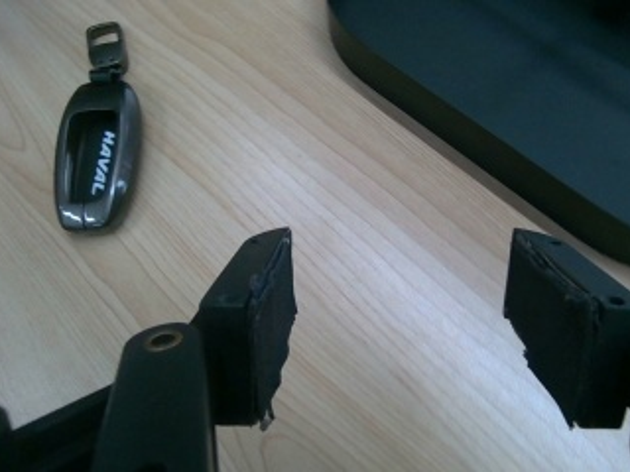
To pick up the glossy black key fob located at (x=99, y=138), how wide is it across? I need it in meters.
0.040 meters
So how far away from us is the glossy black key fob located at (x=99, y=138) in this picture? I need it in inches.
9.0 inches
